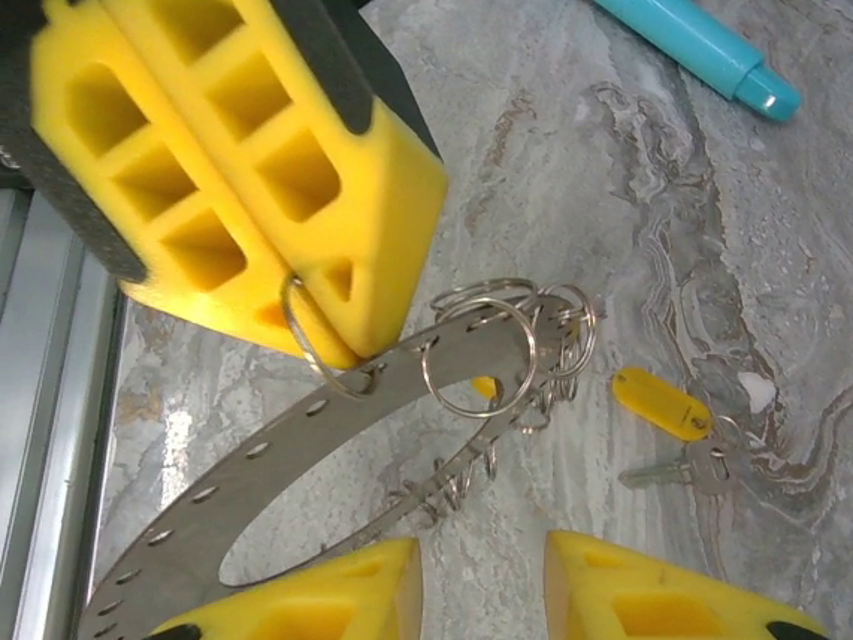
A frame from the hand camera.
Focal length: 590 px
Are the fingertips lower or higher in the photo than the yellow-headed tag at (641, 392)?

The fingertips are lower in the photo.

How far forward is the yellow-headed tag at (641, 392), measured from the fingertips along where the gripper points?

That'd be 16.6cm.

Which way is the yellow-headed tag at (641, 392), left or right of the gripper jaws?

Right, I think.

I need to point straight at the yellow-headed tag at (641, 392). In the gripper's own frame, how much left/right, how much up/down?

It's 7.5cm right and 6.5cm down in the gripper's frame.

